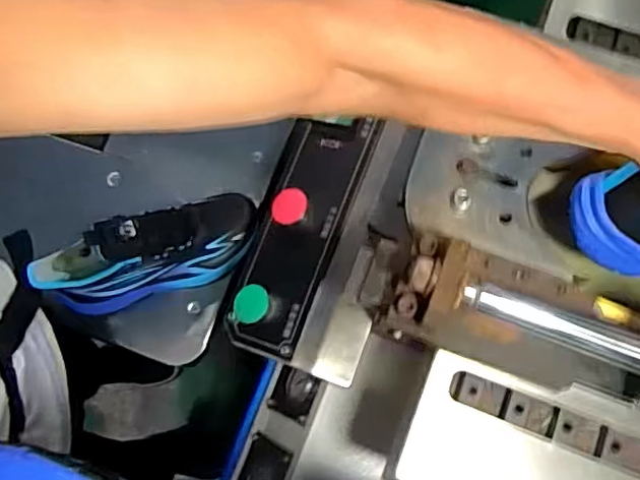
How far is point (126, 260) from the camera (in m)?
0.686
